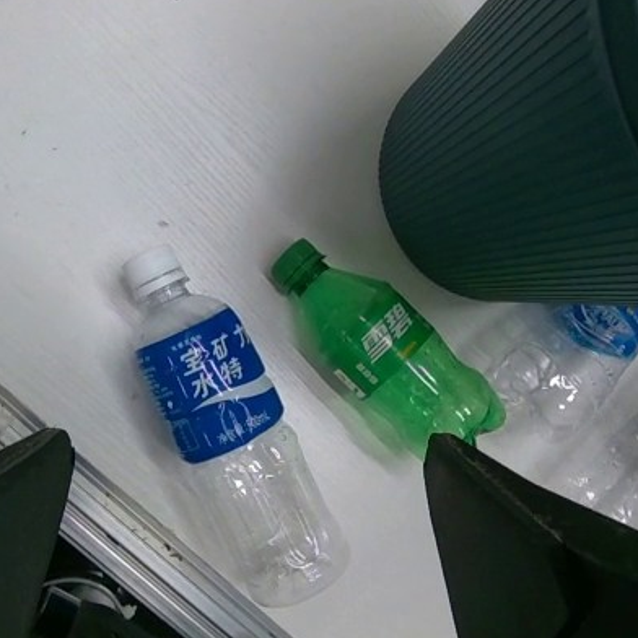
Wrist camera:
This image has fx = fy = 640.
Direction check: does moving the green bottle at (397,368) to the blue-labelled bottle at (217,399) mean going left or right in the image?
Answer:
left
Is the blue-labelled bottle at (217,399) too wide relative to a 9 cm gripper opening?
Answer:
no
